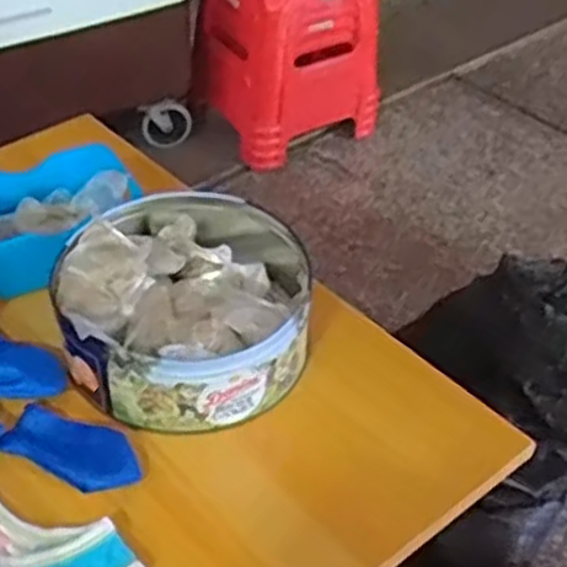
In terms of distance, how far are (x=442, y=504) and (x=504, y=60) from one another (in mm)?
1567

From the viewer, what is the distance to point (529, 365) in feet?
3.181

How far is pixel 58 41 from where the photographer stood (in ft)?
4.593

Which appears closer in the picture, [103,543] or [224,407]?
[103,543]

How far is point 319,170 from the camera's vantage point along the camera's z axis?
1.652 m

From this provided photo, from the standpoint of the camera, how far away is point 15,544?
52.9 cm

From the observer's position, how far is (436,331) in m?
0.992

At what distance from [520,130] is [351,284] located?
1.824 feet

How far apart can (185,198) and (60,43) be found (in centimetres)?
82.3

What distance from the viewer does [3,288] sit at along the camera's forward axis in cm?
68.2

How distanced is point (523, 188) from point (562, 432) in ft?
2.328

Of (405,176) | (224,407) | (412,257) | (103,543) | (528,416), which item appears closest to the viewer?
(103,543)

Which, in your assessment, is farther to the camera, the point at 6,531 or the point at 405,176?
the point at 405,176

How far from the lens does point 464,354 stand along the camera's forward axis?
0.982 meters

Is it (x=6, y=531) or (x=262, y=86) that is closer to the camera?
(x=6, y=531)

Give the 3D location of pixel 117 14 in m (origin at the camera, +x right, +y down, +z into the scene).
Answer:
(-0.273, -0.443, 1.409)

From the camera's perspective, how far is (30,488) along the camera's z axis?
1.863ft

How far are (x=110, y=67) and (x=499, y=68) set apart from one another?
2.900 feet

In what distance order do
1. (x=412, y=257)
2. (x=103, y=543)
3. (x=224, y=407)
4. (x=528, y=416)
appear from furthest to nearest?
(x=412, y=257), (x=528, y=416), (x=224, y=407), (x=103, y=543)

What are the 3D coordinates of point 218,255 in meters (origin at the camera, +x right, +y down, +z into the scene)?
(-0.053, -0.023, 0.702)

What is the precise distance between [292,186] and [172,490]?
1.101 meters

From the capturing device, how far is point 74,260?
0.641 metres

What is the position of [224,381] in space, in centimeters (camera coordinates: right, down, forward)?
(-4.0, 6.5, 57.7)
